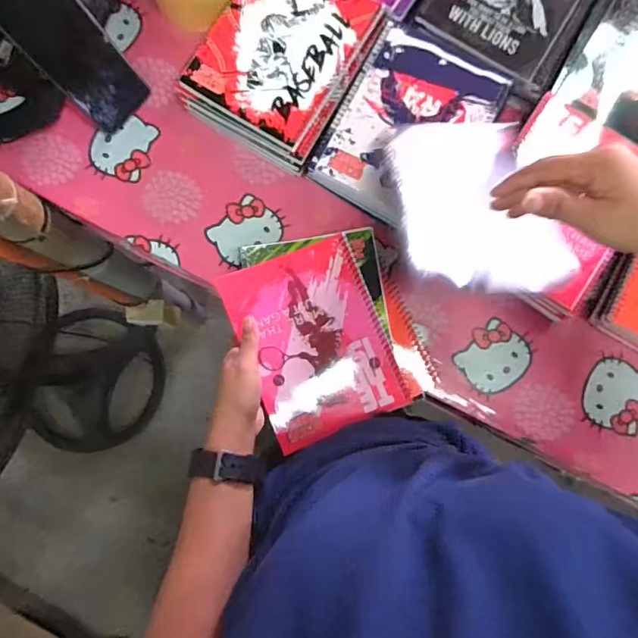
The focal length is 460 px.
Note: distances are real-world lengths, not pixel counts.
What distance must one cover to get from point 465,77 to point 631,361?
374mm

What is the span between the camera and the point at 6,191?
45.6cm

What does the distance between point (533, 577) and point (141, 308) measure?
856mm

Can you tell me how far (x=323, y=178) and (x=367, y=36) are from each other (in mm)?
170

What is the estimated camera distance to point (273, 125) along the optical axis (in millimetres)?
502

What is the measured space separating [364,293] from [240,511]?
250 millimetres

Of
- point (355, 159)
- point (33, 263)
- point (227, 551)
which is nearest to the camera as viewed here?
point (227, 551)

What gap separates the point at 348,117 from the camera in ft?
1.659

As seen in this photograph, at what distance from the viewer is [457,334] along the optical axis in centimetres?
52.7

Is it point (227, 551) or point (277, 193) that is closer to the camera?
point (227, 551)

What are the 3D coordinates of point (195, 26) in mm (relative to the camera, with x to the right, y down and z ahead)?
(-151, -358, 561)

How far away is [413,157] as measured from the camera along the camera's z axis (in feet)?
1.668

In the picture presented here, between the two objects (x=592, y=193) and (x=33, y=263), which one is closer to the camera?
(x=592, y=193)

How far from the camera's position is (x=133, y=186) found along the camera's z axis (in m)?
0.538

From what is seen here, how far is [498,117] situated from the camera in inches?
20.02

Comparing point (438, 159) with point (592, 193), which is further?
point (438, 159)

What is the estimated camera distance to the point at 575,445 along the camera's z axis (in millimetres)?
514

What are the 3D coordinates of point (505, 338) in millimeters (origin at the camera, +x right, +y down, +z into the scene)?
(215, 22, 527)

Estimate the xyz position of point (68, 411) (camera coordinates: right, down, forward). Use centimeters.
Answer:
(-66.6, 24.7, 121.6)

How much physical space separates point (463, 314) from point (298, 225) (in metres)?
0.217

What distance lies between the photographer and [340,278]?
0.501 m

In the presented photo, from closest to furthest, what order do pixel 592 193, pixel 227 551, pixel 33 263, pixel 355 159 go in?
pixel 592 193, pixel 227 551, pixel 355 159, pixel 33 263

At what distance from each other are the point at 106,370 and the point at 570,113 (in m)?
1.202
